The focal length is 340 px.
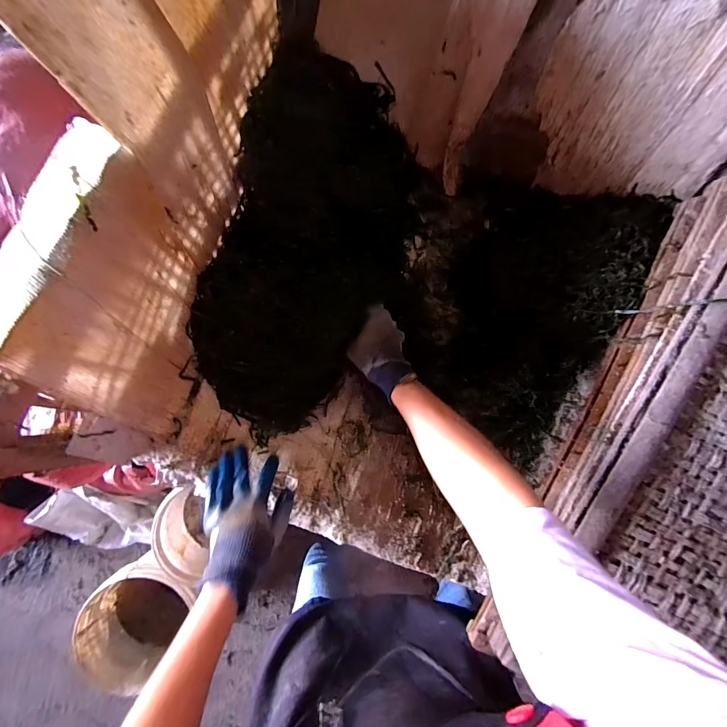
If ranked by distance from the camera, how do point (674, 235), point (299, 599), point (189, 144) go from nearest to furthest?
1. point (189, 144)
2. point (674, 235)
3. point (299, 599)

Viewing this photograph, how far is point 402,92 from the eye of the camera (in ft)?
1.799

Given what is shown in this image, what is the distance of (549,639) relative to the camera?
0.833 feet

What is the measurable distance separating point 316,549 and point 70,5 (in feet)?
3.404

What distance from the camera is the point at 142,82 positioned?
1.151 ft

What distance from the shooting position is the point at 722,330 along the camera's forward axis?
421mm

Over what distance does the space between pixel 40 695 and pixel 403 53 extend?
218.7cm

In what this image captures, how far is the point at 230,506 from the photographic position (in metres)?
0.474

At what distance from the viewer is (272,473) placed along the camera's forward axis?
53.0 cm

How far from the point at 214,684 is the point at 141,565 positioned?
2.222 ft

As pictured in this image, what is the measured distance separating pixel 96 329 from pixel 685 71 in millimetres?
811

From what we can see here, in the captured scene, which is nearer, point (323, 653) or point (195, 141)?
point (195, 141)

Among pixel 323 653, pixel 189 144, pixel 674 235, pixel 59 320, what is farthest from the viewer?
pixel 323 653

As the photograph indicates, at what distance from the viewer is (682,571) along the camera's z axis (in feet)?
1.487

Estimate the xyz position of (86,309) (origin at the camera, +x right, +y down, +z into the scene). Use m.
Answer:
(-0.307, -0.060, 0.372)

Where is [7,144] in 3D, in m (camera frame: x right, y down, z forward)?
(-0.730, -0.450, 0.690)

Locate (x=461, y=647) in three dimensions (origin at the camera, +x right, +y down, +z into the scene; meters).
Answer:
(0.168, 0.487, 0.576)

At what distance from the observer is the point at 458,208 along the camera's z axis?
64.4 cm

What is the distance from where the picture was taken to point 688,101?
0.461m

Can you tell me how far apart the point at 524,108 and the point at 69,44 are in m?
0.578

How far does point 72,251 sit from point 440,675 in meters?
0.745

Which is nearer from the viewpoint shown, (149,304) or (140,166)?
(140,166)

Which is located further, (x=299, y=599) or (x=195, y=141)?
(x=299, y=599)
